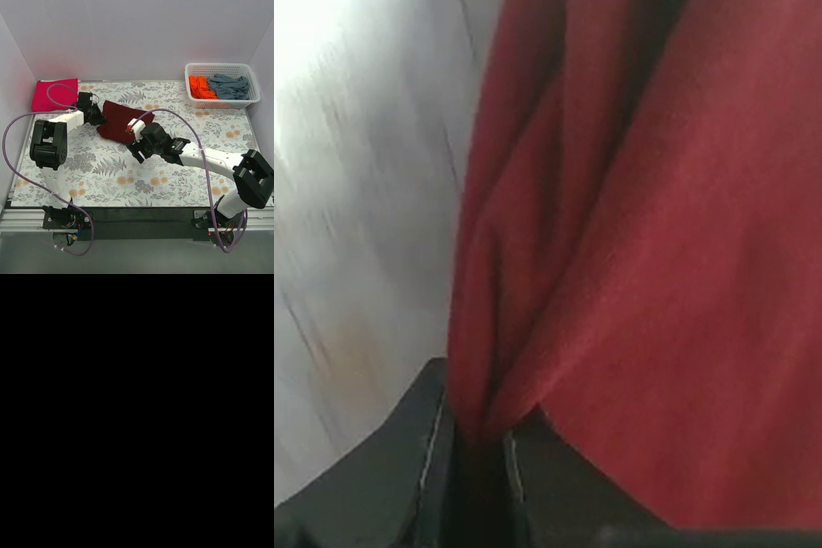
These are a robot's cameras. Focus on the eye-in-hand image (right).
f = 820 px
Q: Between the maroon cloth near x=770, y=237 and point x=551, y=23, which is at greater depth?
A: The maroon cloth near x=770, y=237.
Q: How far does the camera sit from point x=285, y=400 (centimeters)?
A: About 15.0 centimeters.
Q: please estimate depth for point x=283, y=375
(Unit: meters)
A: About 0.148 meters.
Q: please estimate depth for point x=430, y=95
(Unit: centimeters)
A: About 14.8 centimeters.
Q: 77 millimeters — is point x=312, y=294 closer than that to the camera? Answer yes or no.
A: No.
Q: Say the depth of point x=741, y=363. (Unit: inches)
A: About 8.1 inches.
